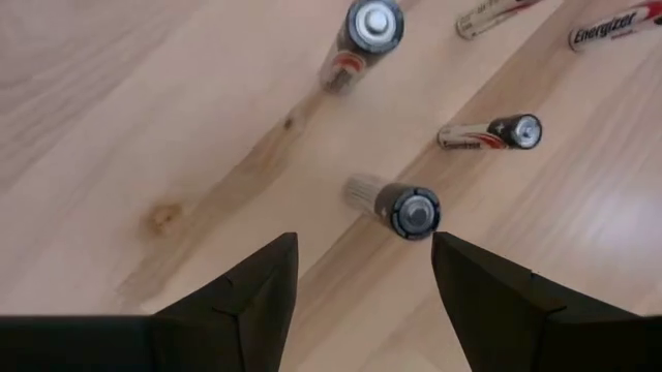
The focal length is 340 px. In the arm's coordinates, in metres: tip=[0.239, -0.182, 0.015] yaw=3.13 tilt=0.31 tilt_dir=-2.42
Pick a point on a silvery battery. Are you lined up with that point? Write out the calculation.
Silvery battery: pixel (639, 19)
Going straight down, the gripper lands at: (346, 229)
Error right in the image ≈ 0.098 m
Error up in the image ≈ 0.076 m
Image right, in the arm's axes = (cos(yaw), sin(yaw)) = (cos(3.13), sin(3.13)) = (-1.000, 0.012)
Image up, in the arm's axes = (-sin(yaw), cos(yaw)) = (-0.012, -1.000)
Move = error right * image right + error up * image up = 0.098 * (-1.000, 0.012) + 0.076 * (-0.012, -1.000) = (-0.099, -0.075) m
Goal = tip + move = (0.239, -0.182) + (-0.099, -0.075) = (0.140, -0.257) m
Distance to move = sqrt((-0.099)^2 + (-0.075)^2) = 0.124 m
Lined up (within 0.02 m)? 0.124 >= 0.02, so no
